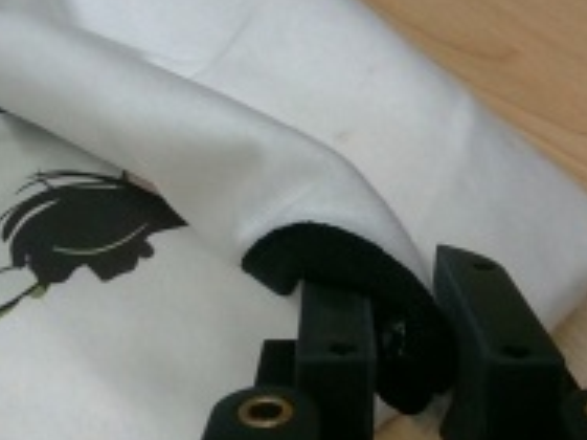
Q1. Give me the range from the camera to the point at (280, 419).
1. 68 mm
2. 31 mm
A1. 1. 68 mm

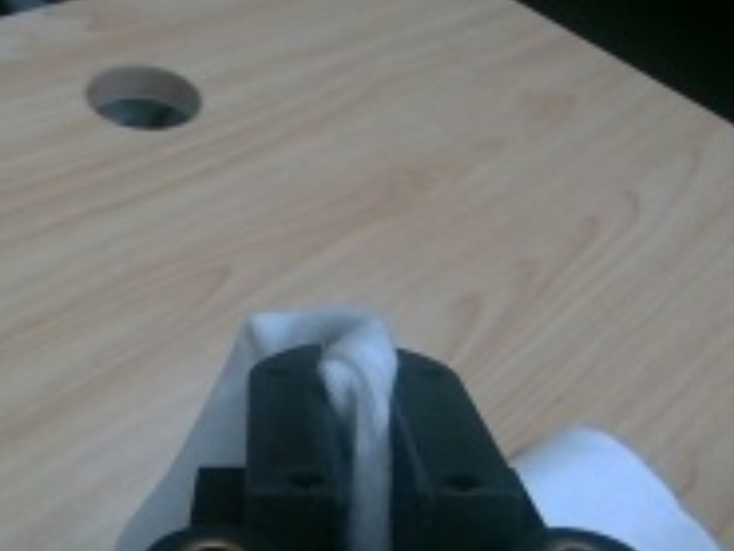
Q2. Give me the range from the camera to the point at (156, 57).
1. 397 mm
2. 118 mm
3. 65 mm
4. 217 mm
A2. 1. 397 mm

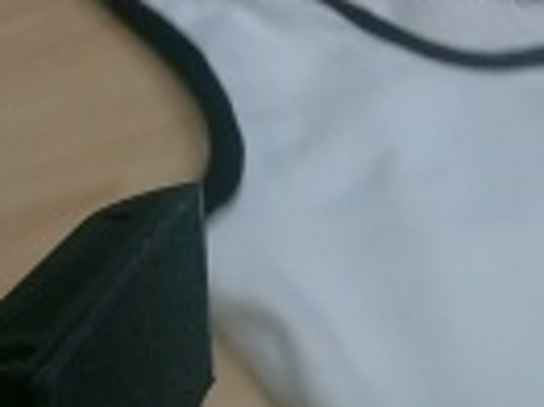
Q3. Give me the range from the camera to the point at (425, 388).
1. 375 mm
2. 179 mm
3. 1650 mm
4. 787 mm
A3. 2. 179 mm

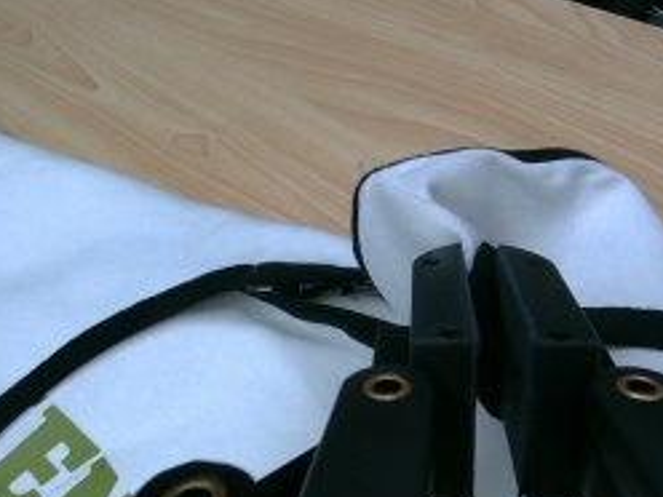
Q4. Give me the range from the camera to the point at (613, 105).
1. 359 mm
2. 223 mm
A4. 2. 223 mm

